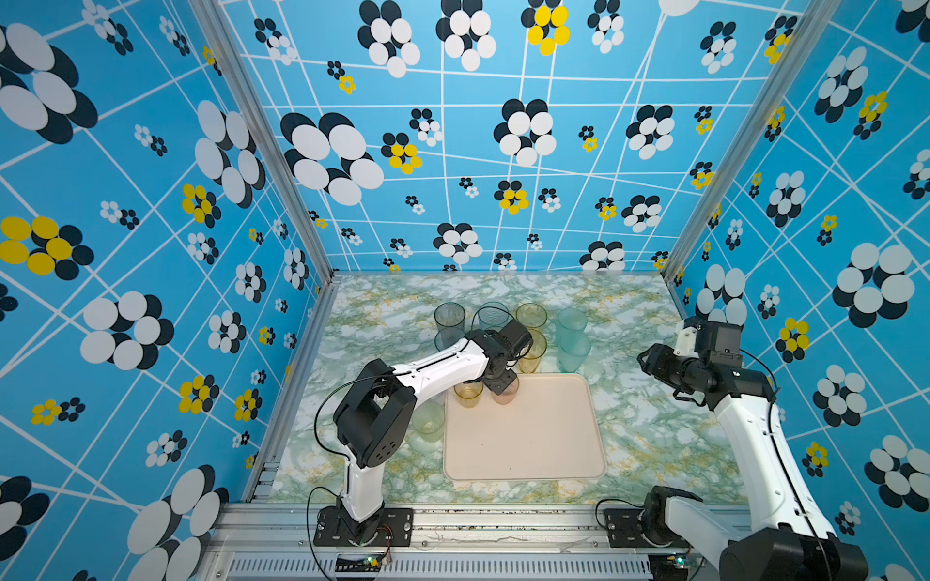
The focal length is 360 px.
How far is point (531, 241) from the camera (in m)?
1.18
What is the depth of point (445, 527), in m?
0.77
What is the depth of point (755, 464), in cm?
45.0
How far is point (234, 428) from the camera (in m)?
0.81
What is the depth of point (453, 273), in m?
1.26
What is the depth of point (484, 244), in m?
1.18
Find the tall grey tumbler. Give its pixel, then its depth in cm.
(455, 314), 96.5 cm
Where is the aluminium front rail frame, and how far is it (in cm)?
(450, 542), 73.9 cm
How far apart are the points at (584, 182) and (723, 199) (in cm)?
38.8
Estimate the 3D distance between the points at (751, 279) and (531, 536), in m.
0.82
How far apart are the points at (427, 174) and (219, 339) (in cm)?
64.7
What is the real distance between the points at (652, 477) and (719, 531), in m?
0.33
